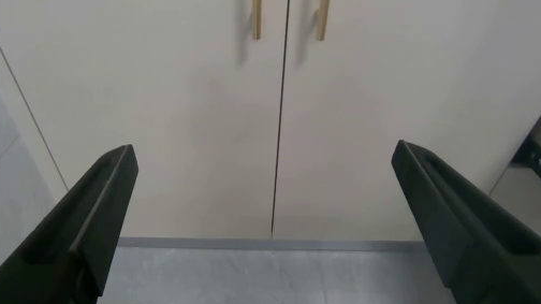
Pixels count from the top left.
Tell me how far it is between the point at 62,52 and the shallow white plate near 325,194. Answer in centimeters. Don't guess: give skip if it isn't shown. skip
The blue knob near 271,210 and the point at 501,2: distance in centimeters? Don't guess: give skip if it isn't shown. skip
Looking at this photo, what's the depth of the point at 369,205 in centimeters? ~74.7 cm.
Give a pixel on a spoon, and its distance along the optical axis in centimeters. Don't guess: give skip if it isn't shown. skip
